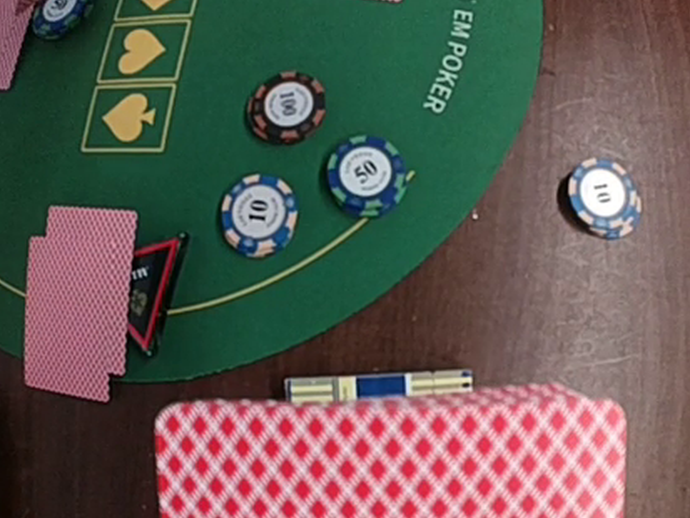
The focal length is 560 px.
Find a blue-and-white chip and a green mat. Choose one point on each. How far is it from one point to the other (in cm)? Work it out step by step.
Blue-and-white chip: pixel (256, 213), depth ≈ 28.2 cm
Green mat: pixel (370, 67), depth ≈ 29.9 cm
Difference in the image plane ≈ 10.4 cm
Depth difference = 29.9 - 28.2 = 1.7 cm
Straight-line distance = sqrt(difference in the image plane^2 + depth difference^2) = sqrt(10.4^2 + 1.7^2) = 10.5 cm
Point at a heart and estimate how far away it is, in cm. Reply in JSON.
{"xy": [146, 54], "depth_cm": 30.0}
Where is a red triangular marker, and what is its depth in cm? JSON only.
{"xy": [152, 284], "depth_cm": 27.8}
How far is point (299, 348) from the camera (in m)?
0.289
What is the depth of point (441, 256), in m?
0.293
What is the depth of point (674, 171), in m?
0.298
